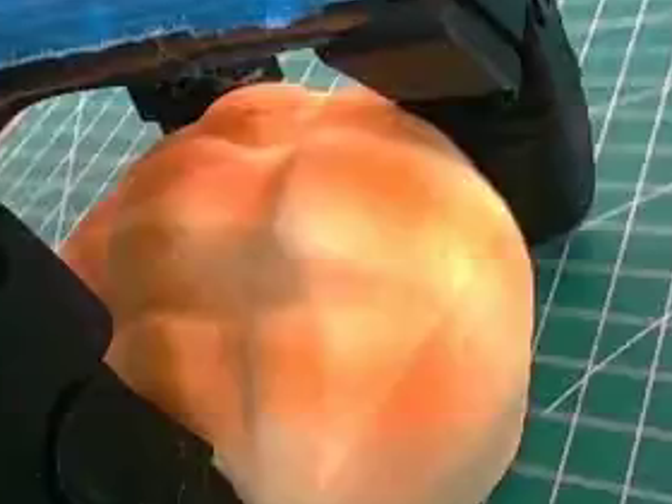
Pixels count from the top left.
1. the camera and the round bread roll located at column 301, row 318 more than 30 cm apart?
nope
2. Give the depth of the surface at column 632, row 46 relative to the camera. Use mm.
Close to 193 mm.
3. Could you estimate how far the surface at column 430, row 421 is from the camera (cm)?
Somewhere near 11.5 cm.
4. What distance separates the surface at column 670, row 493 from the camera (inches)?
About 5.2 in.
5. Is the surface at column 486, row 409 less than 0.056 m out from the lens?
nope
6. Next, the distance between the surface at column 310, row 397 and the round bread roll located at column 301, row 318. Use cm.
Roughly 0.9 cm in a straight line.
